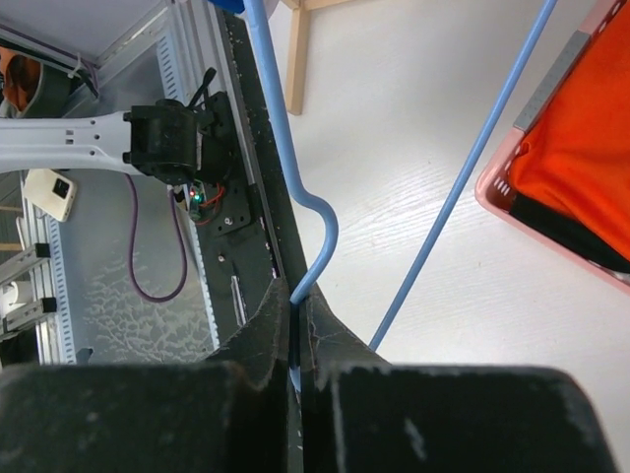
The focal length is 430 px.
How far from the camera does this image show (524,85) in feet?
1.343

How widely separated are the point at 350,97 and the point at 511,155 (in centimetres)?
22.2

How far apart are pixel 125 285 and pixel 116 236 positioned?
0.085 meters

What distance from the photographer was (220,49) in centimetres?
60.9

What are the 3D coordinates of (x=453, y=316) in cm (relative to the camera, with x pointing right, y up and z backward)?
(13.9, -8.1, -43.2)

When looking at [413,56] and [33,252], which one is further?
[33,252]

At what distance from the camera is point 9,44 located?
2.119ft

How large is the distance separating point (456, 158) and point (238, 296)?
0.318 m

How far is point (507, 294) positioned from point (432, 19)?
29.6cm

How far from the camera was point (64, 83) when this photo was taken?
29.81 inches

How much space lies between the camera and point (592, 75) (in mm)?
317

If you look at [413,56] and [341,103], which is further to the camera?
[341,103]

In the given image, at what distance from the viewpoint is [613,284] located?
0.991 ft

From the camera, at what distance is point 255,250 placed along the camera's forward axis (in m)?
0.555

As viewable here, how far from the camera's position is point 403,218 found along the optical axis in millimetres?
463

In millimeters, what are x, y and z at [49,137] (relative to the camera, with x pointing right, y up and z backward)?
(-289, 108, -451)

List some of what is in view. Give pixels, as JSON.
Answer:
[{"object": "blue hanger", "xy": [327, 213]}]

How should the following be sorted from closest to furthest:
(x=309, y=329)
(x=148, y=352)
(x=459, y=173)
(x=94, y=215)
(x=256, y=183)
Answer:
(x=309, y=329) → (x=459, y=173) → (x=256, y=183) → (x=148, y=352) → (x=94, y=215)
